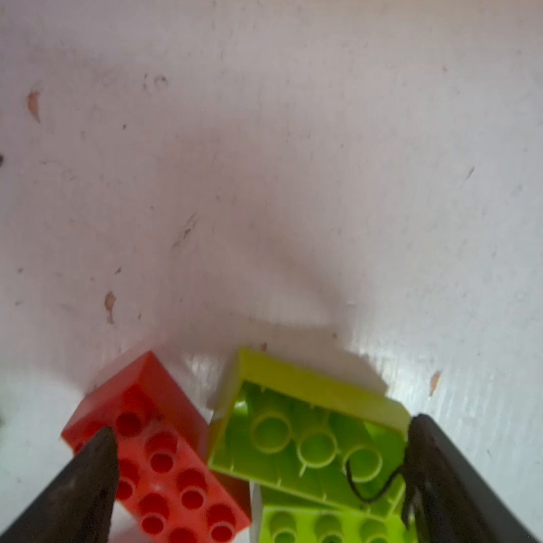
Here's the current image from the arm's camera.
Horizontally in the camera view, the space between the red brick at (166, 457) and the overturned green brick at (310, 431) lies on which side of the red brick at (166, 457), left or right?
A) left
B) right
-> B) right
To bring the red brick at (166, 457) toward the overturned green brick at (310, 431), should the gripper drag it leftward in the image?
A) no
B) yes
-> A) no
